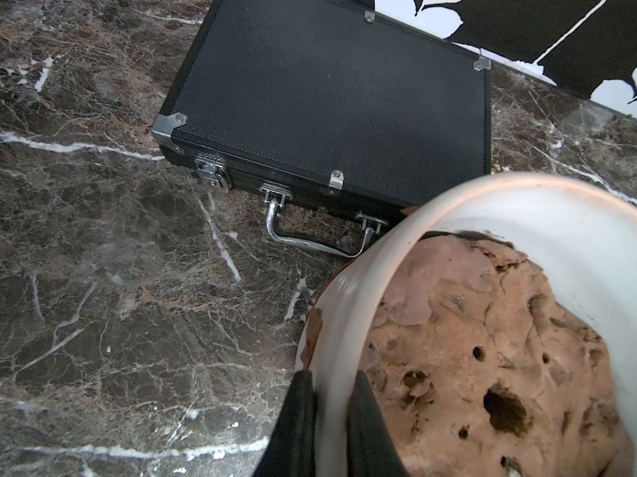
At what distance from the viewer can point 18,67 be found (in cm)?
26.3

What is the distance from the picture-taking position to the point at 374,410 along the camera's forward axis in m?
0.073

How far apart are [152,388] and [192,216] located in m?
0.135

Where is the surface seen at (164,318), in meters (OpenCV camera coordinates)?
(-0.127, 0.062, 0.229)

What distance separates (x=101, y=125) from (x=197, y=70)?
11.6 cm

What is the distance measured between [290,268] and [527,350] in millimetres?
184

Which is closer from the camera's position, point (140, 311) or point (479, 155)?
point (140, 311)

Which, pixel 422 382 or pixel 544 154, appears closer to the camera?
pixel 422 382

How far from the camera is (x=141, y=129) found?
0.267 metres

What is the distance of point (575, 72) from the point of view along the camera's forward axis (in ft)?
1.312

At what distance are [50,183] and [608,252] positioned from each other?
39.3 centimetres

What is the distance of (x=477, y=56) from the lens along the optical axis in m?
0.289

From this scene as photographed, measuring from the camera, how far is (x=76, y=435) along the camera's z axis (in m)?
0.202

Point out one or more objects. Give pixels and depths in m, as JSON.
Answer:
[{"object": "flat black case", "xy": [328, 103], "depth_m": 0.240}, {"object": "lumpy brown mass", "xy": [492, 351], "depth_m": 0.123}]

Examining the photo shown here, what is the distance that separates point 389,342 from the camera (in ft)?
0.407

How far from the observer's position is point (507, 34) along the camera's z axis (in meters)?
0.379

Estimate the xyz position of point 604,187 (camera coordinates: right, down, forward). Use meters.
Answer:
(0.403, -0.068, 0.357)

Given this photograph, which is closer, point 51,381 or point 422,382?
point 422,382
